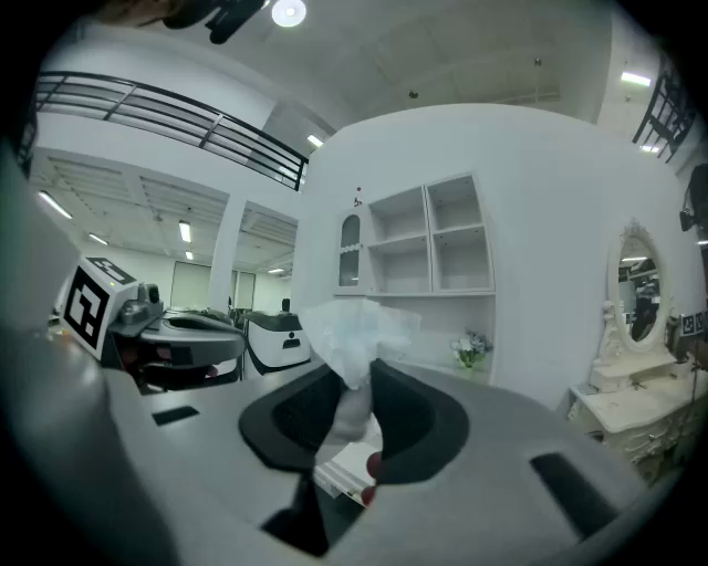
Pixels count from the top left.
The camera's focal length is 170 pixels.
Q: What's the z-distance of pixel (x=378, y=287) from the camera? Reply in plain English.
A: 116cm from the camera.
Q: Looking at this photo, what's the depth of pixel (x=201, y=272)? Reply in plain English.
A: Its depth is about 437cm.
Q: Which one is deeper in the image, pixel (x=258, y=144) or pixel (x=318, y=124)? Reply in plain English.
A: Pixel (x=318, y=124) sits farther back.
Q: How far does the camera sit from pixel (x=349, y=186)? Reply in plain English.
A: The depth is 169cm.
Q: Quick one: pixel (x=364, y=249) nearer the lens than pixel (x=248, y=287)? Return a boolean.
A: True
